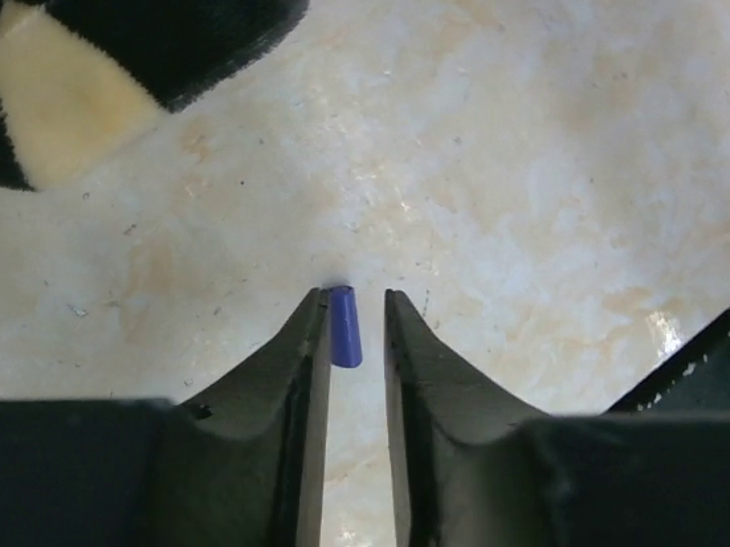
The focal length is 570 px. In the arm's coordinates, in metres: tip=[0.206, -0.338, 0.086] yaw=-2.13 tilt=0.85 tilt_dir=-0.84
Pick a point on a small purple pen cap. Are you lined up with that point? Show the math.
Small purple pen cap: at (341, 296)
Where the gripper would land, going straight down: (297, 268)
Error right in the image ≈ 0.017 m
Error up in the image ≈ -0.010 m
Image right, in the arm's axes = (cos(yaw), sin(yaw)) = (cos(-2.13), sin(-2.13)) = (-0.531, -0.848)
Image up, in the arm's axes = (-sin(yaw), cos(yaw)) = (0.848, -0.531)
Move = error right * image right + error up * image up = 0.017 * (-0.531, -0.848) + (-0.010) * (0.848, -0.531) = (-0.018, -0.009) m
Goal = tip + move = (0.206, -0.338) + (-0.018, -0.009) = (0.188, -0.347) m
Distance to move = sqrt((-0.018)^2 + (-0.009)^2) = 0.02012 m
Lined up (within 0.02 m)? 0.02012 >= 0.02, so no
